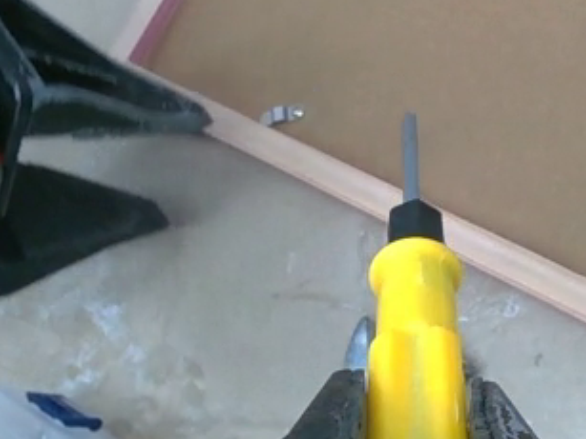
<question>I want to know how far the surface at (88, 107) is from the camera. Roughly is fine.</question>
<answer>31 cm</answer>
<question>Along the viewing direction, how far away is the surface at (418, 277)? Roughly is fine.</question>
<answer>15 cm</answer>
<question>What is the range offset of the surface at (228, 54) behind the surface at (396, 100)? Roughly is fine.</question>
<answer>6 cm</answer>
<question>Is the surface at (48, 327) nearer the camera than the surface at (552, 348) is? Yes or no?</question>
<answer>no</answer>
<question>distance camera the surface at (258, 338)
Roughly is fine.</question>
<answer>39 cm</answer>
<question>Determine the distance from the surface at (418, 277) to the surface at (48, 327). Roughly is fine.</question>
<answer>33 cm</answer>
